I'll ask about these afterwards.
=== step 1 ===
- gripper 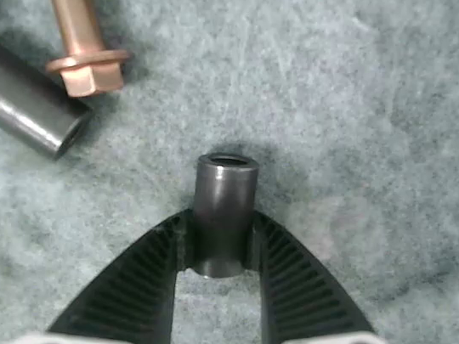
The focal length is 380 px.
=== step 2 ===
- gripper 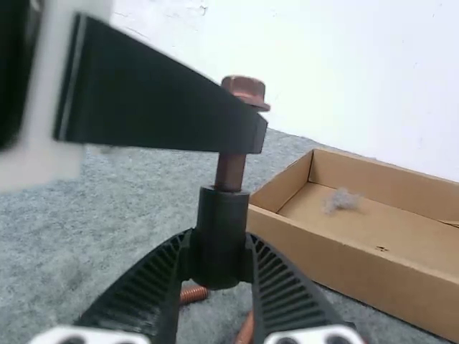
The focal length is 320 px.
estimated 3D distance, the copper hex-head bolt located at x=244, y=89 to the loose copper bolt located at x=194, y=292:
14.7 centimetres.
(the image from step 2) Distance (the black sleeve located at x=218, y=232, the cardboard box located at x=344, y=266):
11.8 centimetres.
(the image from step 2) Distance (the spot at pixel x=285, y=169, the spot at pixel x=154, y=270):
21.0 centimetres.
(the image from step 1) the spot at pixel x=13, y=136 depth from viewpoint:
10.3 centimetres.
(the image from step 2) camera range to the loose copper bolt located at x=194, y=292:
20.5 centimetres.
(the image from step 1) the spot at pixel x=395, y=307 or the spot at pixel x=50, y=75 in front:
The spot at pixel x=50, y=75.
